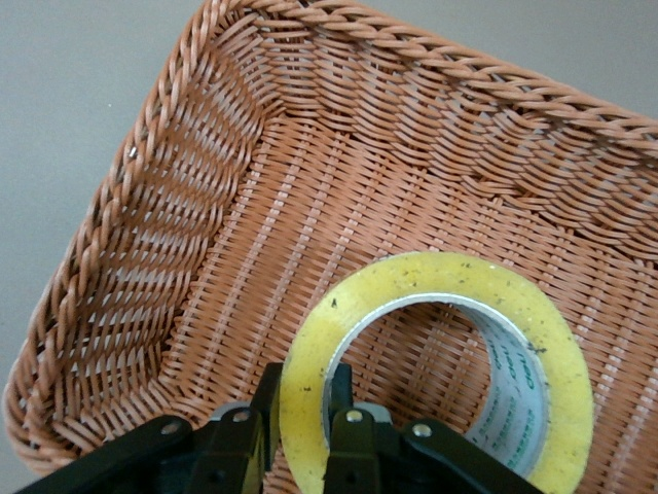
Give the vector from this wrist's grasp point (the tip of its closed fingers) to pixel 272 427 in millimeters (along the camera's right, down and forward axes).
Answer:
(-10, -2, -29)

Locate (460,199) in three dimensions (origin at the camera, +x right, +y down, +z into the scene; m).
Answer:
(0.073, -0.030, 0.227)

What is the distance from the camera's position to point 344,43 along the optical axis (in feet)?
0.626

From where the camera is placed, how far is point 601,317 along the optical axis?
21.4cm

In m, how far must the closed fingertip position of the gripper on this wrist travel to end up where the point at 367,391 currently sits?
0.063

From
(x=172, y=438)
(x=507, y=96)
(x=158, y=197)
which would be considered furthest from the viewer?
(x=158, y=197)

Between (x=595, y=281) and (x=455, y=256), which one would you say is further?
(x=595, y=281)

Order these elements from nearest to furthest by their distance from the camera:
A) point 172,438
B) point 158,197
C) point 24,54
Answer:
point 172,438, point 158,197, point 24,54

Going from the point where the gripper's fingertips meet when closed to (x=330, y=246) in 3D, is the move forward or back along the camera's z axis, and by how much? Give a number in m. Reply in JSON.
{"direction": "forward", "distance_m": 0.064}

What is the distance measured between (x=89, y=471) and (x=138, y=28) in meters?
0.268

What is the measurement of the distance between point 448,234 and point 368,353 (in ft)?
0.265

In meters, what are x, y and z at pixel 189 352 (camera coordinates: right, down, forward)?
(-0.081, 0.057, 0.225)

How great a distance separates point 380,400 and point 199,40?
203 millimetres

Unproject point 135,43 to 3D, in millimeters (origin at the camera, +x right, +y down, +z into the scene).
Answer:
(-129, -136, 258)

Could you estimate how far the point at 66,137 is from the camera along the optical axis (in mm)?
252

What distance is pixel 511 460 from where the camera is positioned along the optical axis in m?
0.152

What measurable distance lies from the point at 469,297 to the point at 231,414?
88mm

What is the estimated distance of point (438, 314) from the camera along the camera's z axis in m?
0.219

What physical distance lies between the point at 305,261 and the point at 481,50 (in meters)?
0.169

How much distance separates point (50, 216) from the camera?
24.6cm

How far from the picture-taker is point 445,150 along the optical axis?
0.214m

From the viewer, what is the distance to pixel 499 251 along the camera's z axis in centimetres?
22.1

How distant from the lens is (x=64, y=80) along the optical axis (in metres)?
0.257

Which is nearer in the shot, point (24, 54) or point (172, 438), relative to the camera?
point (172, 438)

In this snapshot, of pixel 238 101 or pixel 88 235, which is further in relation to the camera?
pixel 238 101

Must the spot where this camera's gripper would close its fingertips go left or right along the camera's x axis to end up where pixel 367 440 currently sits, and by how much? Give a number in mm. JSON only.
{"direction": "right", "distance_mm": 20}

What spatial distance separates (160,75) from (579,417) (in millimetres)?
222
